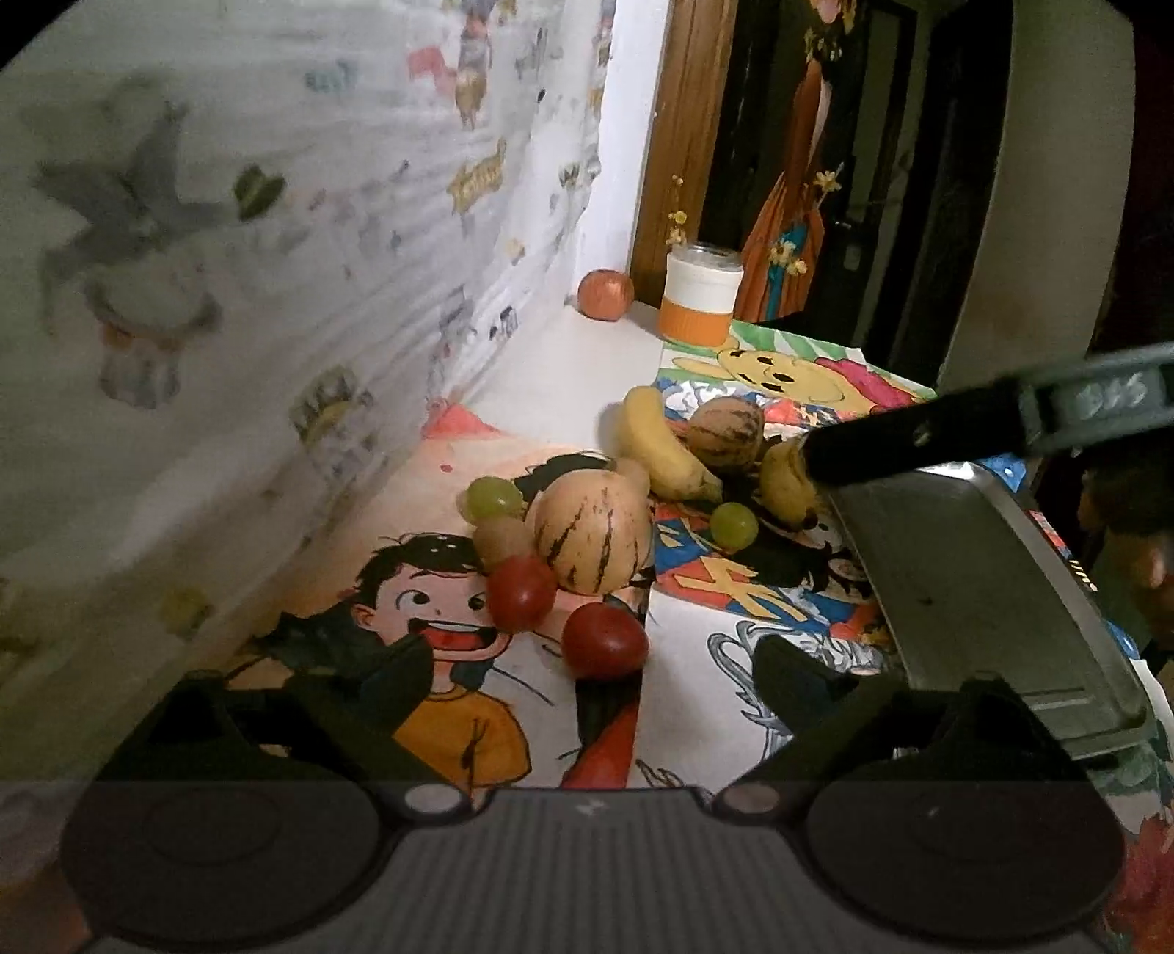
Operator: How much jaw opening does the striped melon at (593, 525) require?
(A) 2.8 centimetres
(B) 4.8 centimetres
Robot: B
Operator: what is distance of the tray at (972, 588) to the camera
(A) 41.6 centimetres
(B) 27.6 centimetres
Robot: B
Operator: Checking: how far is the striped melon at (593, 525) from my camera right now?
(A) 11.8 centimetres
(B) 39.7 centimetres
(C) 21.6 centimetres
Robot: C
